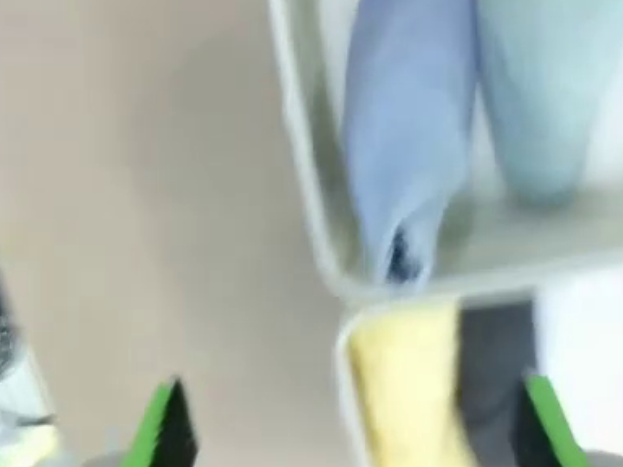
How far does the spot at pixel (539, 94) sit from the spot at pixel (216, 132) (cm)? 24.0 centimeters
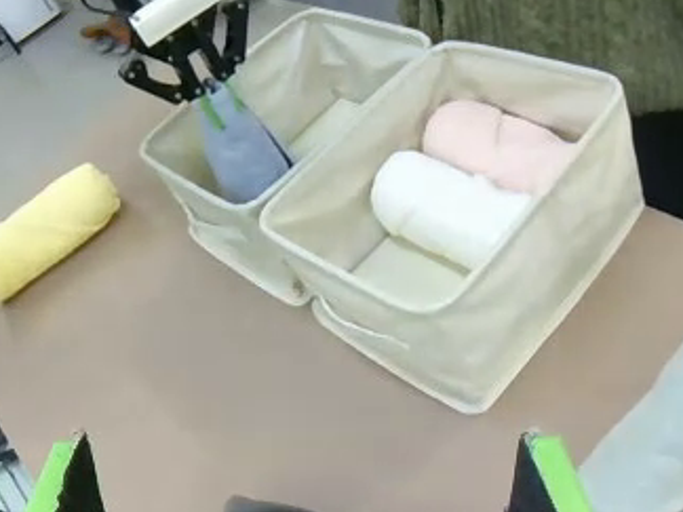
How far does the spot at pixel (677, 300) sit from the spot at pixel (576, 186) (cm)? 14.7 centimeters
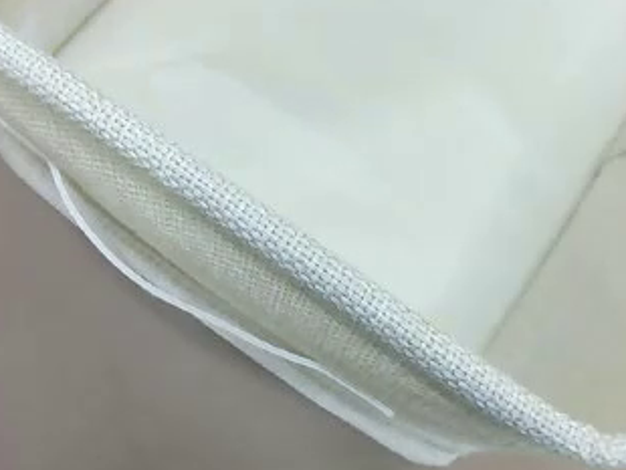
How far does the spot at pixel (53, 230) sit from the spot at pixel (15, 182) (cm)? 2.4 centimeters
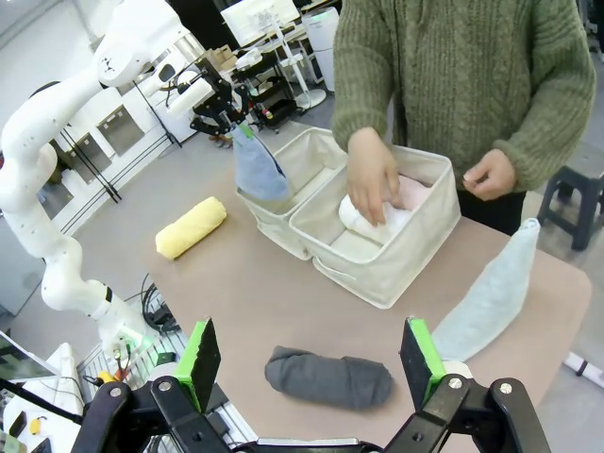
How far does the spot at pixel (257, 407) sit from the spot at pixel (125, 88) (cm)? 433.3 centimeters
